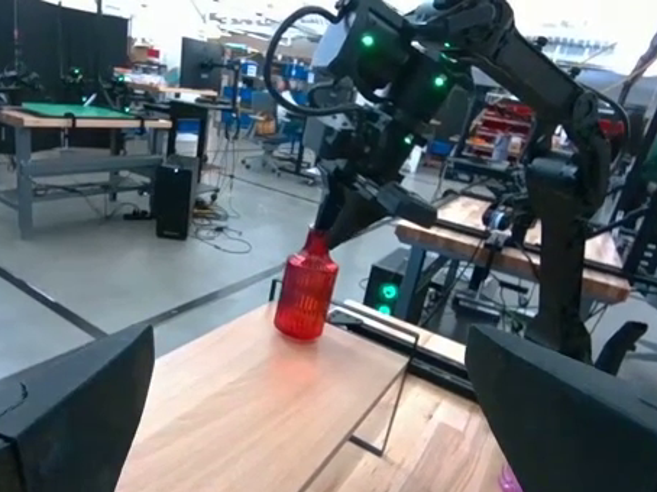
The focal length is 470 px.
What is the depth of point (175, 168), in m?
3.53
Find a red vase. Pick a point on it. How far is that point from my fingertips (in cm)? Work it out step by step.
Where the fingertips would meet: pixel (317, 346), depth ~ 11.0 cm
Red vase: pixel (310, 272), depth ~ 52.2 cm
Ahead = object depth - fingertip depth = 52.2 - 11.0 = 41.2 cm
Right of the fingertips ~ 3.1 cm
Down from the fingertips ~ -1.0 cm
Straight-line distance = sqrt(ahead**2 + right**2 + down**2) = sqrt(41.2**2 + 3.1**2 + (-1.0)**2) = 41.3 cm
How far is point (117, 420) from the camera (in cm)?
8.8
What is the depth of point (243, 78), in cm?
510.3
